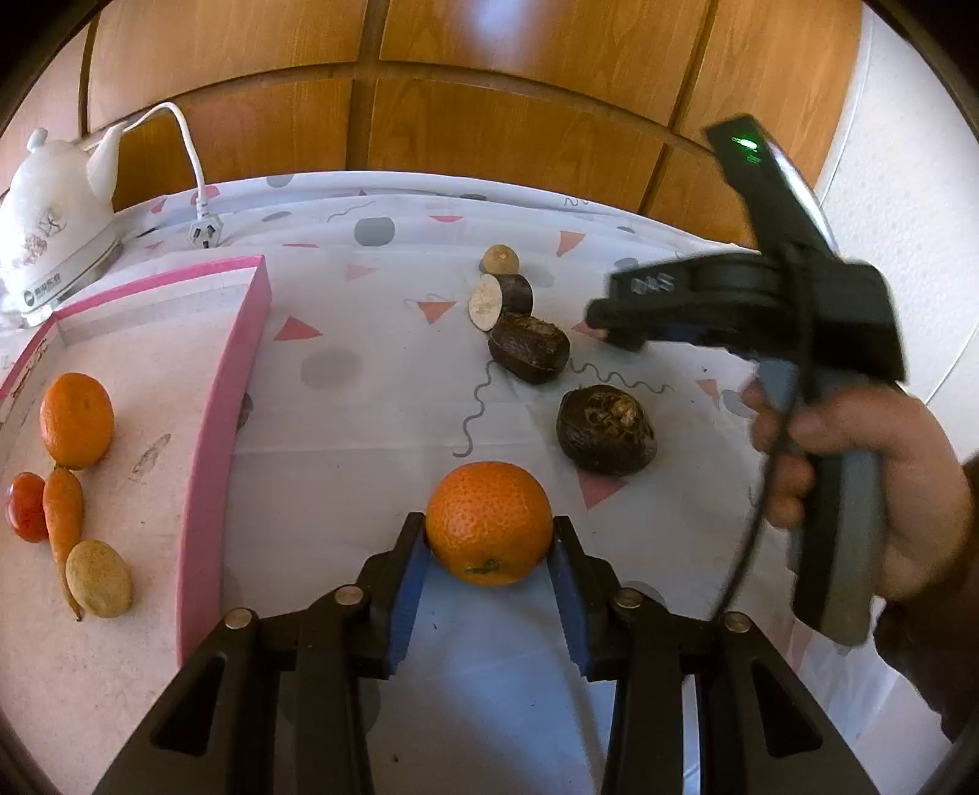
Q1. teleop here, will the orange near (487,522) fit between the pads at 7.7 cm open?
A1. Yes

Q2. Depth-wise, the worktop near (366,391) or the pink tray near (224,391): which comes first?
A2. The pink tray

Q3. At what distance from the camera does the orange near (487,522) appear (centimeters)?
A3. 9.9 cm

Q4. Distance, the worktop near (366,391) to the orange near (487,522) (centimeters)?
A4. 9.0 cm

